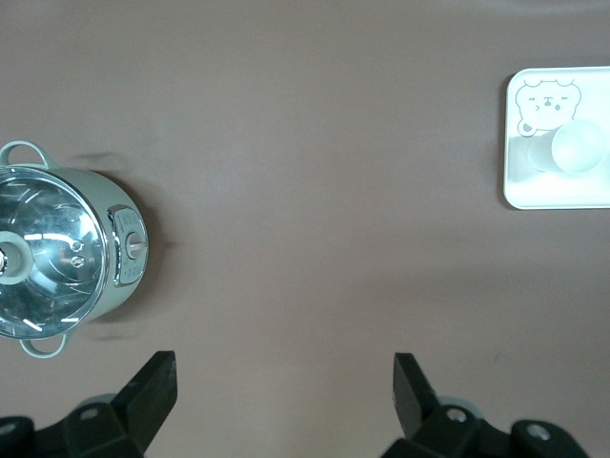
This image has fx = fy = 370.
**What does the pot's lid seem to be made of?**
Clear glass or plastic.

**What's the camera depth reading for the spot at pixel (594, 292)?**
615 mm

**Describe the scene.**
A pale green electric pot with a see-through lid and a control knob sits at the left on a plain greyish-beige surface. At the upper right is a white tray with a cartoon bear drawing and a whitish cup on it. Two black gripper fingers reach in from the bottom edge.

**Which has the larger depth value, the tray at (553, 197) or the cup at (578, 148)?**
the tray

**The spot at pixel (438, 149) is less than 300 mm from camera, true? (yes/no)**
no

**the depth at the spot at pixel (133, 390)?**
120 mm

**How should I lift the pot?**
By its two side handles, keeping it level.

